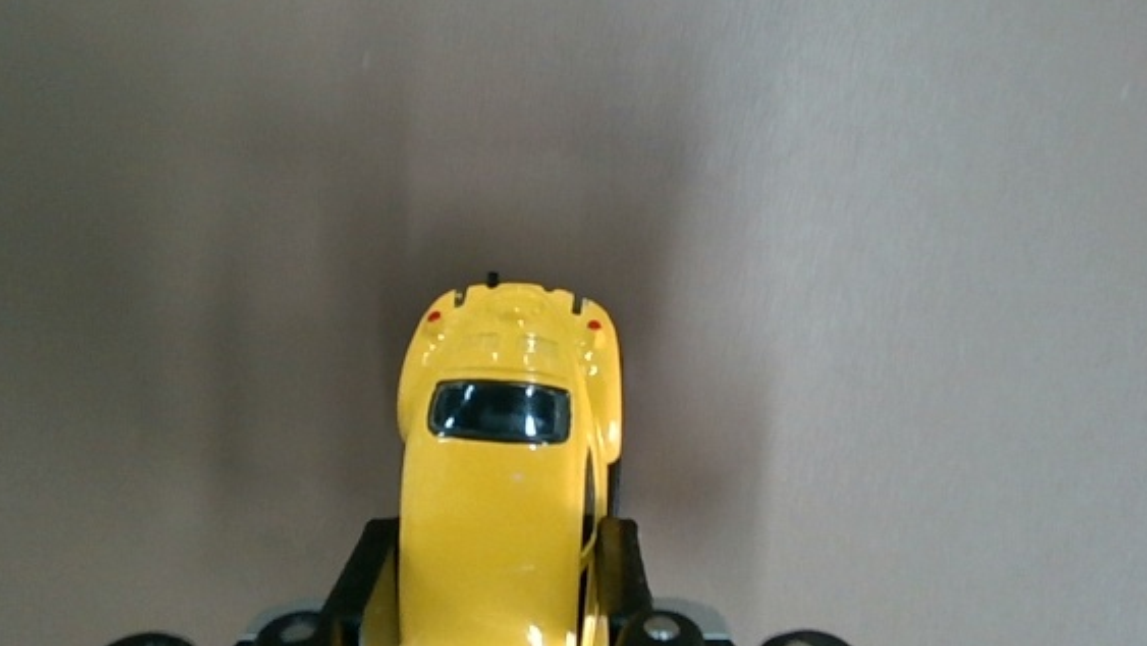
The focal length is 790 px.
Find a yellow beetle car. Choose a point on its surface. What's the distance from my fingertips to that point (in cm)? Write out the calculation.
Where the fingertips would meet: at (498, 562), depth ≈ 16.4 cm
Yellow beetle car: at (508, 392), depth ≈ 14.4 cm
Ahead = object depth - fingertip depth = 14.4 - 16.4 = -2.0 cm
Right of the fingertips ≈ 0.3 cm
Down from the fingertips ≈ -3.9 cm
Total distance = √(ahead² + right² + down²) = √((-2.0)² + 0.3² + (-3.9)²) = 4.4 cm
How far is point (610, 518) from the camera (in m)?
0.158
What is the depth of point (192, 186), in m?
0.175
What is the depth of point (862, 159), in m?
0.162
